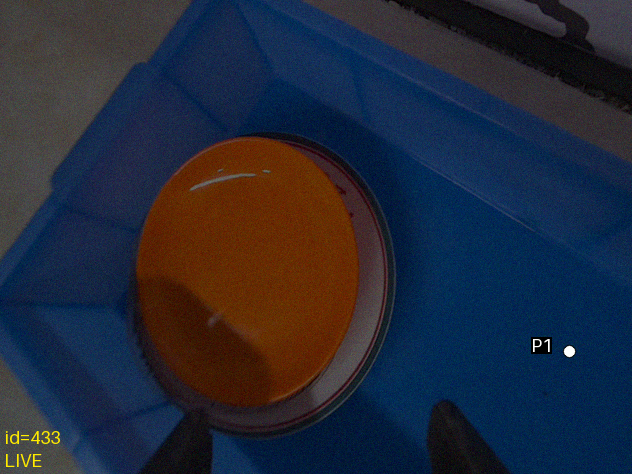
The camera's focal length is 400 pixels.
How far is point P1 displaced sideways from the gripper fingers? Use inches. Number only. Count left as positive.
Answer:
-5.8
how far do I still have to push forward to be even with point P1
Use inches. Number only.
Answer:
4.2
